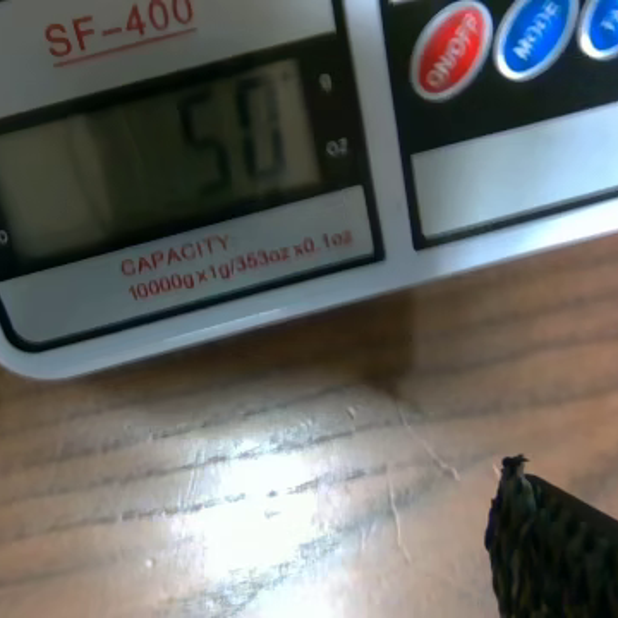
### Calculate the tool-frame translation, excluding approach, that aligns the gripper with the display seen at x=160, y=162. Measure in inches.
The gripper should go 0.4 inches to the left and 2.1 inches up.

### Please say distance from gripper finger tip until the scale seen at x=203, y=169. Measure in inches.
My estimate: 2.2 inches.

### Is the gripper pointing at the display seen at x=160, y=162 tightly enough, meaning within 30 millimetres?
No.

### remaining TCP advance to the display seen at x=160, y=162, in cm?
2.2 centimetres in the pointing direction.

